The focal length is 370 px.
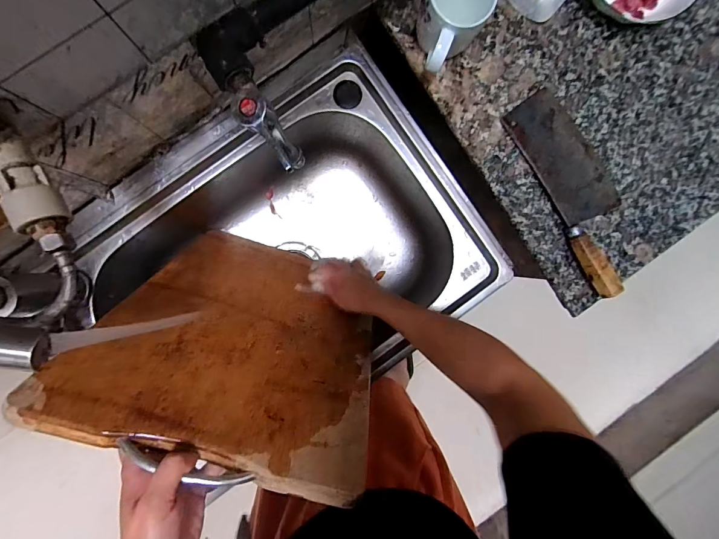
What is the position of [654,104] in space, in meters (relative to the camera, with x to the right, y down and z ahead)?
(0.401, -0.224, 0.498)

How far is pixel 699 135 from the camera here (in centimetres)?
50.3

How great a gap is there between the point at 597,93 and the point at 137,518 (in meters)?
0.670

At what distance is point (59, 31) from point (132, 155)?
0.196 metres

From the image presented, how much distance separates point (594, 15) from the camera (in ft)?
1.594

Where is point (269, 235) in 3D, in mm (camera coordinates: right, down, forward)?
(-163, -61, 658)

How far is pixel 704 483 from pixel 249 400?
1.321 metres

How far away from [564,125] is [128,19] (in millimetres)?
490

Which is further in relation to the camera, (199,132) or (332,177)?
(332,177)

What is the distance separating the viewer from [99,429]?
0.289 m

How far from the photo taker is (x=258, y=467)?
301mm

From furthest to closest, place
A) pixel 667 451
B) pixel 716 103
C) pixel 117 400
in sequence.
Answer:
pixel 667 451, pixel 716 103, pixel 117 400

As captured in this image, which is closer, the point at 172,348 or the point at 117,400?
the point at 117,400

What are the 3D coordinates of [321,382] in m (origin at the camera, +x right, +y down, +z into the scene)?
(-0.042, 0.124, 0.402)

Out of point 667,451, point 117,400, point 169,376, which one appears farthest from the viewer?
point 667,451

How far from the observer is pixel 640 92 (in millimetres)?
494

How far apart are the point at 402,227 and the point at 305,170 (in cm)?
19.6

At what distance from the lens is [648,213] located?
49.9 cm

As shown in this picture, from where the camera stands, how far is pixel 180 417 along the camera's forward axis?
31.5cm

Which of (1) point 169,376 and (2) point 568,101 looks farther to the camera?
(2) point 568,101

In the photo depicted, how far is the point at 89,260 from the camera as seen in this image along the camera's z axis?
1.533 feet

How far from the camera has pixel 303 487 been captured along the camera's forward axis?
299 mm

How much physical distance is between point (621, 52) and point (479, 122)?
22.0 cm
